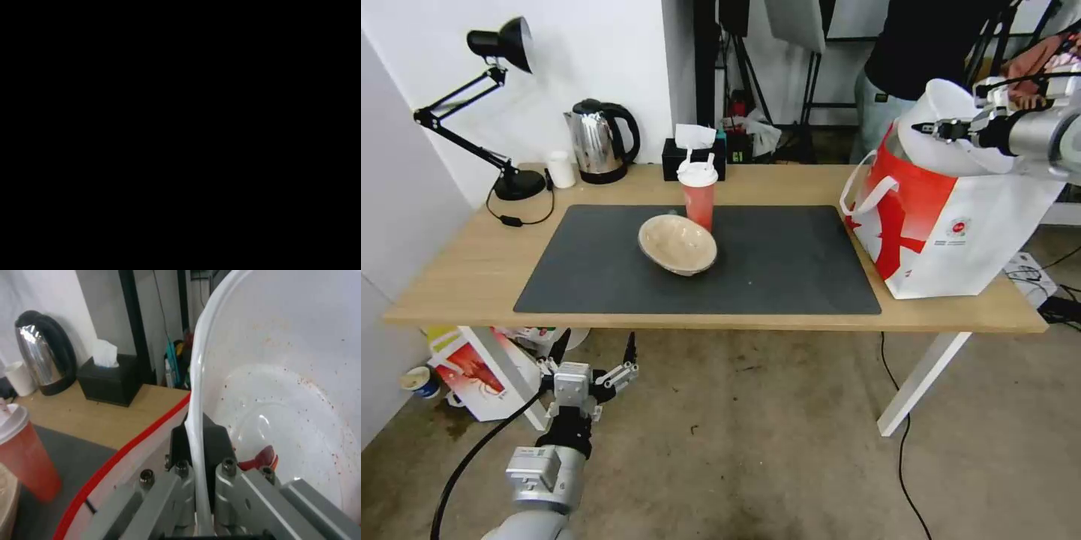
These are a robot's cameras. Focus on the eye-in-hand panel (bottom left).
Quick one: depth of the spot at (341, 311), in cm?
16.4 cm
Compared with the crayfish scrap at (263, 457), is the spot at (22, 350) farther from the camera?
yes
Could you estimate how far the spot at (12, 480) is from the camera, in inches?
17.3 in
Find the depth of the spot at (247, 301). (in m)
0.154 m
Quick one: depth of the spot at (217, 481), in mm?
94 mm
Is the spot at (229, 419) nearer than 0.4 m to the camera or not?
yes
